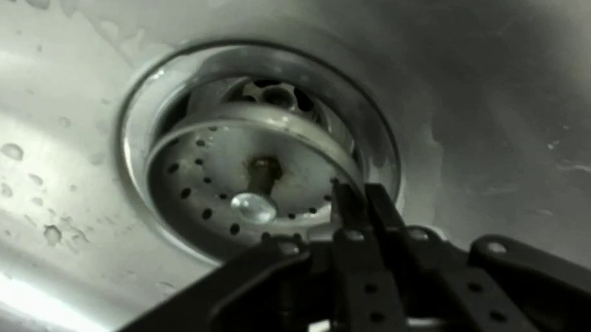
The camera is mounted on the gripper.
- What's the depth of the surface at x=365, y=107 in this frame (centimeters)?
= 16.6
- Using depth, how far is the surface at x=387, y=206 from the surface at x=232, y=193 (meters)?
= 0.071
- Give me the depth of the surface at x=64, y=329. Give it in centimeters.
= 21.7
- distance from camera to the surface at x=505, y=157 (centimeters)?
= 16.9
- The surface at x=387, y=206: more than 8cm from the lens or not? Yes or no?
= Yes
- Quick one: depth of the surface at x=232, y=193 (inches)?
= 7.7
